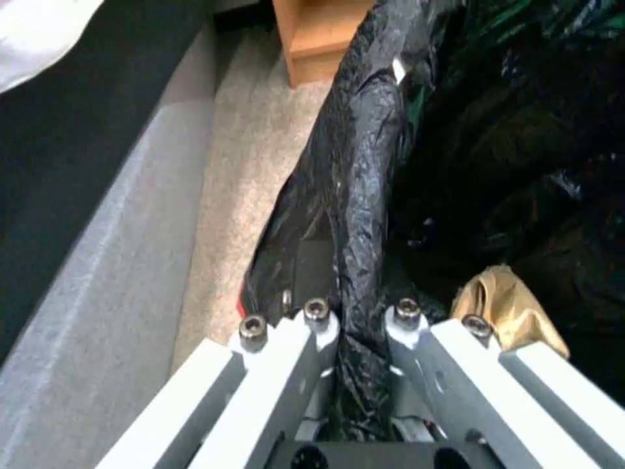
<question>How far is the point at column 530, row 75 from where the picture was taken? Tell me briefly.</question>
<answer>Roughly 16.8 cm.</answer>
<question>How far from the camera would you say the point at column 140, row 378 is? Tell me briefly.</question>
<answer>Maybe 37.3 cm.</answer>
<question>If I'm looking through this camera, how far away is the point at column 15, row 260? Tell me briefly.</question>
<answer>About 27.2 cm.</answer>
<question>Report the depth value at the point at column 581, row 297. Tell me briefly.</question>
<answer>Somewhere near 21.0 cm.</answer>
